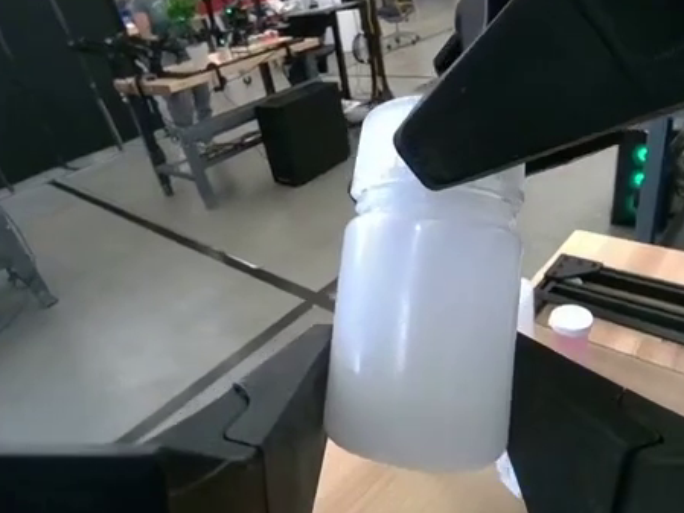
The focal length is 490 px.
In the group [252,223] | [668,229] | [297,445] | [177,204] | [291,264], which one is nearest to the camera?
[297,445]

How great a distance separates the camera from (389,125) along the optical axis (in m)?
0.092

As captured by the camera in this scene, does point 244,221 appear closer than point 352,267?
No

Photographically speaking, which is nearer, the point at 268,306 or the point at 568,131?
the point at 568,131

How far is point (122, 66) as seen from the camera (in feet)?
11.330

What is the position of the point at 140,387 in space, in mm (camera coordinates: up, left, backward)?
(-509, 776, -1949)

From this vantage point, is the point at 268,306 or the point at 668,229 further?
the point at 268,306

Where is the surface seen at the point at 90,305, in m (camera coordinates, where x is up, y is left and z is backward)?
(-0.247, 1.262, -2.557)

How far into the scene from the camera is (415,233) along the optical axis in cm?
8.5

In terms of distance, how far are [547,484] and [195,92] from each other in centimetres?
368.9

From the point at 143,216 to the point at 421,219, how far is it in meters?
3.616

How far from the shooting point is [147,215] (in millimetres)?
3447

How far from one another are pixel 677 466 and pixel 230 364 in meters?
2.006

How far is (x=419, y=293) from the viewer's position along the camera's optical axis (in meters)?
0.084

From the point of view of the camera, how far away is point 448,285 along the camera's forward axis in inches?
3.28

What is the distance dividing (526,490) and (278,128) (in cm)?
332.9

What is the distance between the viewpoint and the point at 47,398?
6.562 ft

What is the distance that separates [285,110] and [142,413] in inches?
80.89

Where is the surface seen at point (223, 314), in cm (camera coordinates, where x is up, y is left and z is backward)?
(-26.2, 53.2, -226.3)

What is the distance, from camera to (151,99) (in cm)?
363.7

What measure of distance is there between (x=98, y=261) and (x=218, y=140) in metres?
1.352

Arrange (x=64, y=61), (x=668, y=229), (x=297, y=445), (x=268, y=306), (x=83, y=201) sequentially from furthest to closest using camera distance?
(x=64, y=61)
(x=83, y=201)
(x=268, y=306)
(x=668, y=229)
(x=297, y=445)

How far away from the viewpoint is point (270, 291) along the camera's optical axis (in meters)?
2.349
